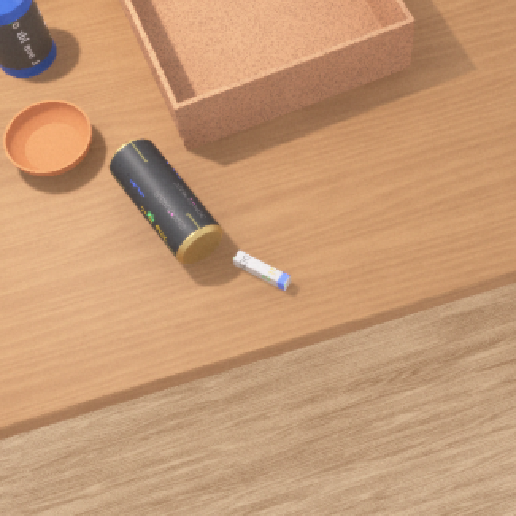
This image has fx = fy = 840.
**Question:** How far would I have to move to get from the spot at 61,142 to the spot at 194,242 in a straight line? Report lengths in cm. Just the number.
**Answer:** 21.5

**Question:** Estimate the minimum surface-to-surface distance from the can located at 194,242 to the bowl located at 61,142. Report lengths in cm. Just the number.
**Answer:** 3.5

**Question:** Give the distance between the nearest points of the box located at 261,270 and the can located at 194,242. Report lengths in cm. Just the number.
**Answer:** 2.1

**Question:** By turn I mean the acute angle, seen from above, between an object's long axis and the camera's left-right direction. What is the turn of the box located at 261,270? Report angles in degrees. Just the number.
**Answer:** 31

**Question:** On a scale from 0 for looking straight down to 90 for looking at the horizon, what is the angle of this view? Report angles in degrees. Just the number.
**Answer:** 26

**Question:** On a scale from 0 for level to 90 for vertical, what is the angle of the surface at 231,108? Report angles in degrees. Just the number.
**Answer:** 90

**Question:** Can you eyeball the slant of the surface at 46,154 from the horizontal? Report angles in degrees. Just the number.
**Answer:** 0

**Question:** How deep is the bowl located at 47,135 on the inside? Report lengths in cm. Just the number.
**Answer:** 2.1

